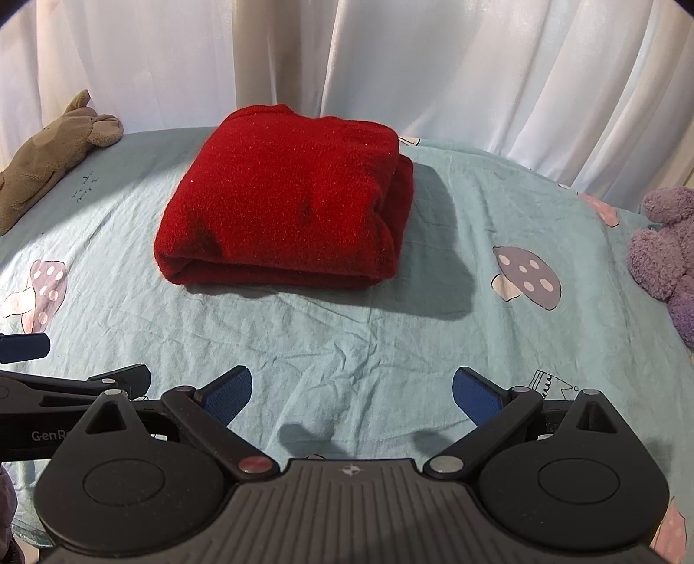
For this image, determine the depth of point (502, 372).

0.264 m

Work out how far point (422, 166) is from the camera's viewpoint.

0.447 m

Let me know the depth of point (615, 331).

0.294 m

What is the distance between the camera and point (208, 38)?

0.370 m

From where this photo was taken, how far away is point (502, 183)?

0.438 m

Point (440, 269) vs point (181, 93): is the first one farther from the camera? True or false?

False

